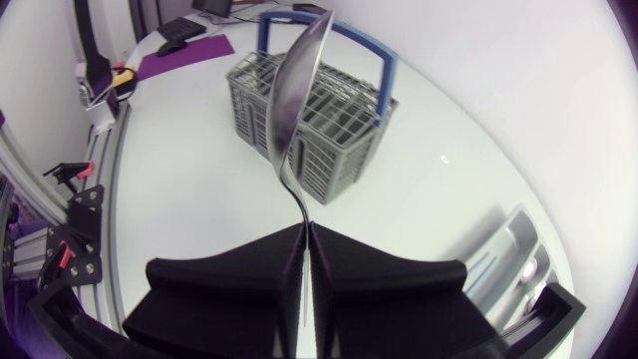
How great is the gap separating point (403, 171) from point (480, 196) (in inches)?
7.37

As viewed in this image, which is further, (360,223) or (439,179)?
(439,179)

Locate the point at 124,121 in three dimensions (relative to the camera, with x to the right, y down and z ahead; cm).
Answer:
(-41.4, -10.5, 37.2)

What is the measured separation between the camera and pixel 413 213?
32.7 cm

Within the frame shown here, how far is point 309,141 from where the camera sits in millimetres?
267

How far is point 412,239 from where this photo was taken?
29.7 centimetres

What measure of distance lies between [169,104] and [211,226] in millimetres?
342

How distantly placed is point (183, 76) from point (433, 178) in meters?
0.66

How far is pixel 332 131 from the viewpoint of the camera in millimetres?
250

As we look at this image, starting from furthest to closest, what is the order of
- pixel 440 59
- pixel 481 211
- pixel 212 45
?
pixel 212 45 → pixel 440 59 → pixel 481 211

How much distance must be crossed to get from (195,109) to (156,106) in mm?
124

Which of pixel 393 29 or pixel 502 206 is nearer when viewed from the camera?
pixel 502 206

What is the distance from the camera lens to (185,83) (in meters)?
0.50

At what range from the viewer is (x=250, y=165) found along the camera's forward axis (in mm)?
356

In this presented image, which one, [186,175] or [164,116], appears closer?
[186,175]

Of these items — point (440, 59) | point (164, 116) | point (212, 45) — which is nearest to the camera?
point (164, 116)

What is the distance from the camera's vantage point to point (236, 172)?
1.130ft

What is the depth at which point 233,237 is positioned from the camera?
27.8 cm

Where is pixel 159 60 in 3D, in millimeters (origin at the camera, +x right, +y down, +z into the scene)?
(-529, -378, 600)

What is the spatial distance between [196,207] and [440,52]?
2.532 ft

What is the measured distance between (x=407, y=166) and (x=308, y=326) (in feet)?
1.02

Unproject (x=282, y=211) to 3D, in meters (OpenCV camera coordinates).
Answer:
(-0.038, 0.061, 0.309)

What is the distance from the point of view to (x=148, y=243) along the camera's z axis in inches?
9.82
